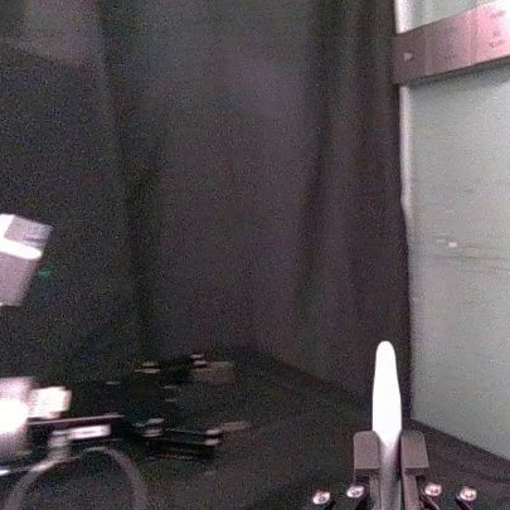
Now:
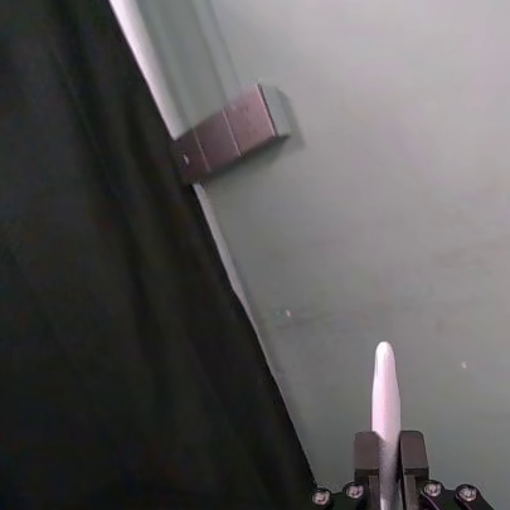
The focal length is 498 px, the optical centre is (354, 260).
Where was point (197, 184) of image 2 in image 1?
[405, 86]
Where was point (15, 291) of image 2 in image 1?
[216, 132]
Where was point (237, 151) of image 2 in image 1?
[468, 61]
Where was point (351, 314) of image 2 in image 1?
out of view
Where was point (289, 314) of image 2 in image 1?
[452, 245]
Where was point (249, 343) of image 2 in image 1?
[402, 260]
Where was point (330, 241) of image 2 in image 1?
out of view
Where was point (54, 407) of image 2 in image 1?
[214, 252]
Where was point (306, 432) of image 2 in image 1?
[422, 367]
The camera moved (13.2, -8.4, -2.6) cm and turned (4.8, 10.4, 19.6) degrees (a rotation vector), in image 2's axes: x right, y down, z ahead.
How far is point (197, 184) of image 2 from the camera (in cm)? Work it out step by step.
Same point in image 1: (405, 86)
Lens distortion: small
With the camera's turn undone = (405, 86) rotated by (-4.8, -10.4, -19.6) degrees = (263, 138)
Disparity in x = 263 − 197 = 66 px
Pixels from centre = 263 − 354 = -91 px
Depth = (focal length × move right − pixels from centre × move ahead) / disparity = (498 × 13.2 − (-91) × (-2.6)) / 66 = (6573.6 − 236.6) / 66 = 6337 / 66 = 96.0 cm
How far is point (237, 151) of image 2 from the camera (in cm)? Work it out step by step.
Same point in image 1: (468, 61)
Lens distortion: small
With the camera's turn undone = (468, 61) rotated by (-4.8, -10.4, -19.6) degrees = (313, 99)
Disparity in x = 313 − 237 = 76 px
Pixels from centre = 313 − 354 = -41 px
Depth = (focal length × move right − pixels from centre × move ahead) / disparity = (498 × 13.2 − (-41) × (-2.6)) / 76 = (6573.6 − 106.6) / 76 = 6467 / 76 = 85.1 cm
